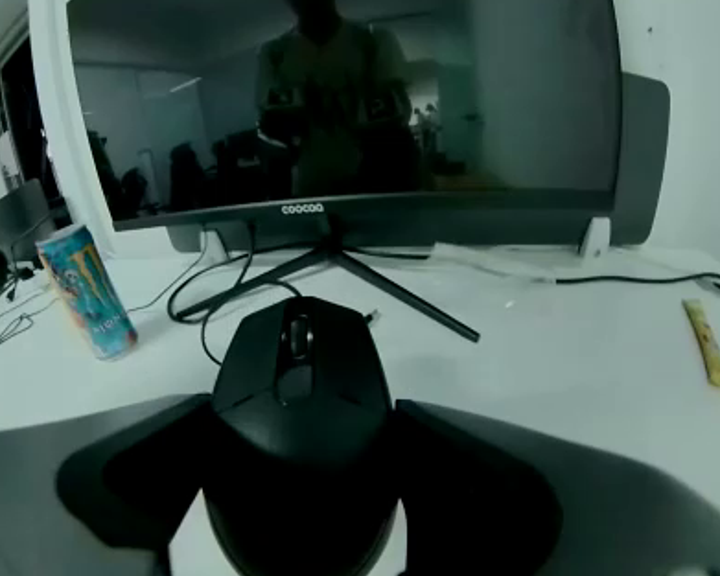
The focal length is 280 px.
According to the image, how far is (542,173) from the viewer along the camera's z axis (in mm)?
219

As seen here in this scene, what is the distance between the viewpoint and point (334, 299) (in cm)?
31.5

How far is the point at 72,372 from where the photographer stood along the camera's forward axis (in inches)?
7.91

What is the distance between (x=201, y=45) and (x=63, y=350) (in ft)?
1.304

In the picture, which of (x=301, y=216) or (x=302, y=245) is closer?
(x=301, y=216)

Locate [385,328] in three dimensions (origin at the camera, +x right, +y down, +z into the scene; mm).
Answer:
(25, 39, 269)

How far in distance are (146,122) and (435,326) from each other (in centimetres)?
38.3

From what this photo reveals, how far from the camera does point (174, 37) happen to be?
173 mm

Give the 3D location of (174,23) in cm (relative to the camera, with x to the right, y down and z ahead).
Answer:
(-17.2, -26.6, 16.4)

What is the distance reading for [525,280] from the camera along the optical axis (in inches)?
12.58

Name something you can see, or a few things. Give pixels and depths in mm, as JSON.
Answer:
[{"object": "black computer mouse", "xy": [302, 433], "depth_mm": 89}]

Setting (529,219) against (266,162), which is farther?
(529,219)

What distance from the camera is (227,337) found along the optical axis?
0.262 metres

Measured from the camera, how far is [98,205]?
0.503 metres

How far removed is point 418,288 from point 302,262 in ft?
0.484

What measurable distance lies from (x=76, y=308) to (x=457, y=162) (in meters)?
0.377

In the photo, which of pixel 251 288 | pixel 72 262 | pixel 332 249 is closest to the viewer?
pixel 72 262

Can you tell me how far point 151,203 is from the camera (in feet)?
0.907
